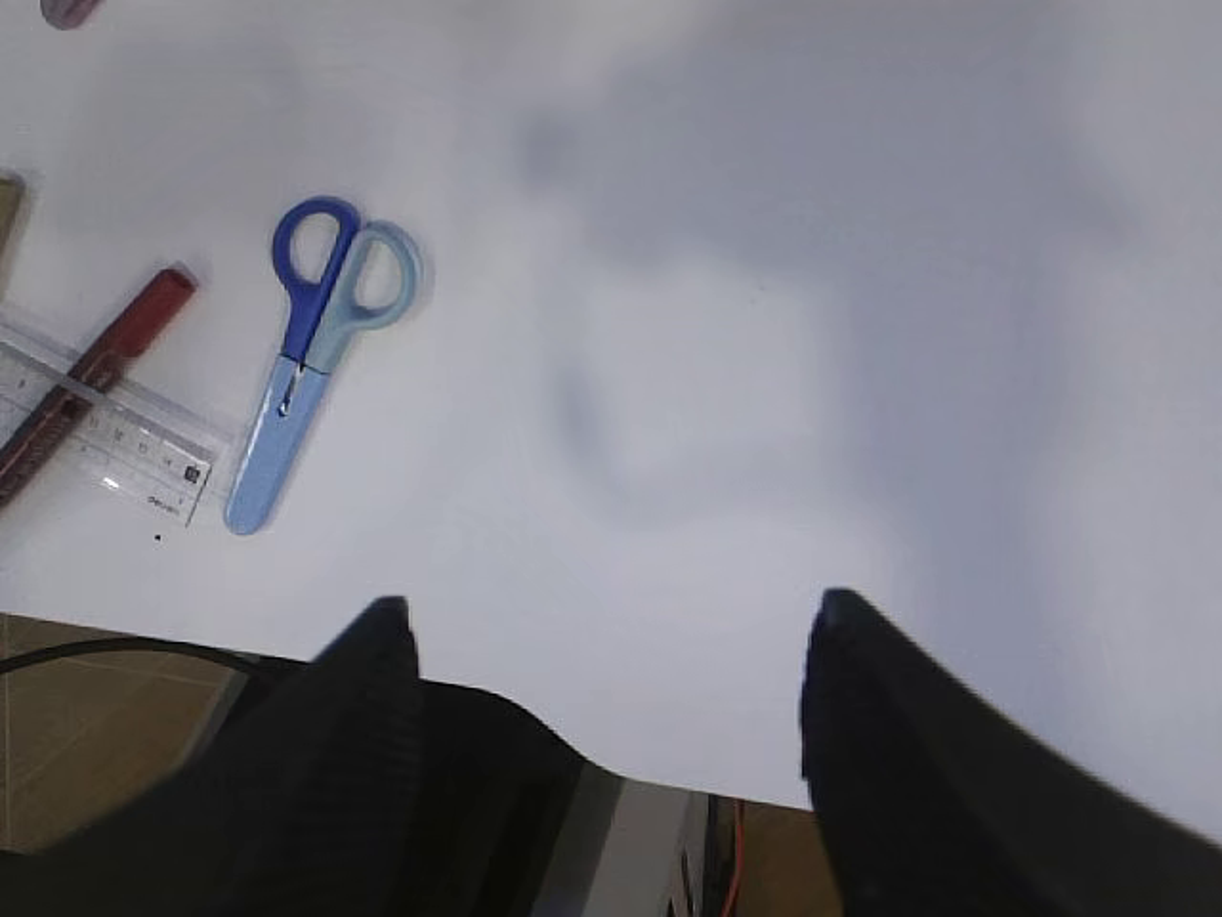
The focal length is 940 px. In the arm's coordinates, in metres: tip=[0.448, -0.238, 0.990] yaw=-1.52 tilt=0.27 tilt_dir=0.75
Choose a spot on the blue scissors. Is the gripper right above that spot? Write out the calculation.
Blue scissors: at (325, 310)
Spot straight below the gripper: (698, 374)
Gap right in the picture ≈ -0.126 m
Gap up in the picture ≈ 0.019 m
Picture right, in the arm's axes = (cos(yaw), sin(yaw)) = (cos(-1.52), sin(-1.52)) = (0.051, -0.999)
Picture up, in the arm's axes = (-sin(yaw), cos(yaw)) = (0.999, 0.051)
Move = gap right · picture right + gap up · picture up = -0.126 · (0.051, -0.999) + 0.019 · (0.999, 0.051) = (0.013, 0.127) m
Target = tip + move = (0.448, -0.238) + (0.013, 0.127) = (0.461, -0.111) m
Length of the move = √(0.013² + 0.127²) = 0.128 m
Lined up (within 0.02 m)? 0.128 ≥ 0.02, so no
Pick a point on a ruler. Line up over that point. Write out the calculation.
Ruler: at (128, 449)
Spot straight below the gripper: (698, 374)
Gap right in the picture ≈ -0.203 m
Gap up in the picture ≈ -0.033 m
Picture right, in the arm's axes = (cos(yaw), sin(yaw)) = (cos(-1.52), sin(-1.52)) = (0.051, -0.999)
Picture up, in the arm's axes = (-sin(yaw), cos(yaw)) = (0.999, 0.051)
Move = gap right · picture right + gap up · picture up = -0.203 · (0.051, -0.999) + (-0.033) · (0.999, 0.051) = (-0.043, 0.201) m
Target = tip + move = (0.448, -0.238) + (-0.043, 0.201) = (0.405, -0.037) m
Length of the move = √((-0.043)² + 0.201²) = 0.206 m
Lined up already (within 0.02 m)? 0.206 ≥ 0.02, so no
